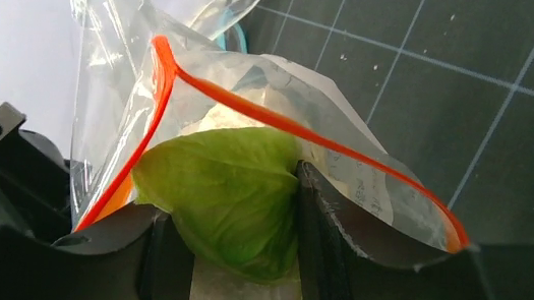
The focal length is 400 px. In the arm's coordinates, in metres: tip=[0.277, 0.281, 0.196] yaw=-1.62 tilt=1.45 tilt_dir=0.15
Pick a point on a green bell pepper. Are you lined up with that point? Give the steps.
Green bell pepper: at (217, 170)
Where the gripper would land if lowered straight down: (508, 227)
Gap right in the picture ≈ 0.025 m, after correcting for the viewing angle (in raw pixels, the point is left of the landing spot)
Gap up in the picture ≈ -0.012 m, after correcting for the viewing angle (in raw pixels, the point is above the landing spot)
Picture right, in the arm's axes = (cos(yaw), sin(yaw)) = (cos(-1.62), sin(-1.62)) = (-0.049, -0.999)
Picture up, in the arm's axes = (-sin(yaw), cos(yaw)) = (0.999, -0.049)
Move = gap right × picture right + gap up × picture up = 0.025 × (-0.049, -0.999) + (-0.012) × (0.999, -0.049) = (-0.013, -0.024) m
Target = tip + move = (0.277, 0.281) + (-0.013, -0.024) = (0.264, 0.257) m
Distance to move = √((-0.013)² + (-0.024)²) = 0.027 m
Lined up (within 0.02 m)? 0.027 ≥ 0.02, so no
